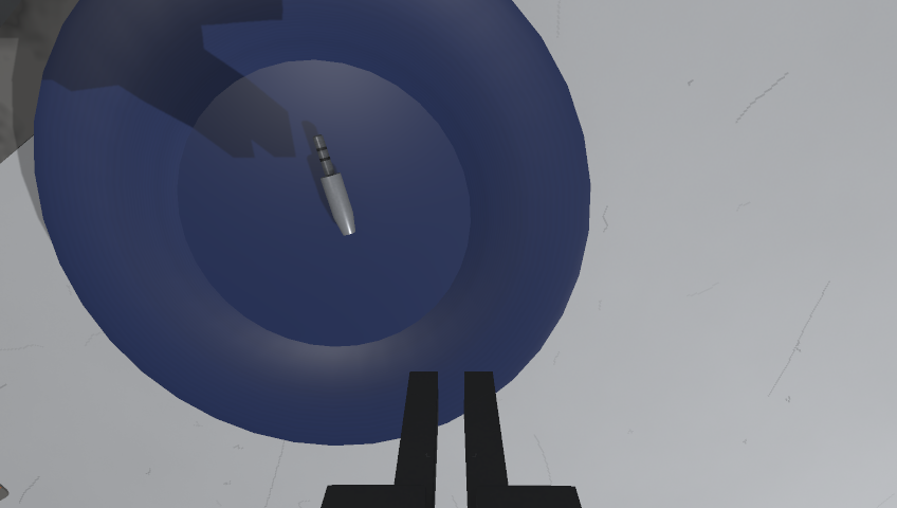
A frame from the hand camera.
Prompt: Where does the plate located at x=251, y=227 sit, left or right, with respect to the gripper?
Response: left

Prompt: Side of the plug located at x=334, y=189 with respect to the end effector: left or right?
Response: left

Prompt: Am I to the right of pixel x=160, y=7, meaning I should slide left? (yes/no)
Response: Yes

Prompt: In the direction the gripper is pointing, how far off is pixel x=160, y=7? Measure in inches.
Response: 2

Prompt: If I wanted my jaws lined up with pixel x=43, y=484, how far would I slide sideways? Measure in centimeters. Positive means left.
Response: 19

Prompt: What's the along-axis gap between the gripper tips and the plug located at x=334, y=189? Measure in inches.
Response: 2

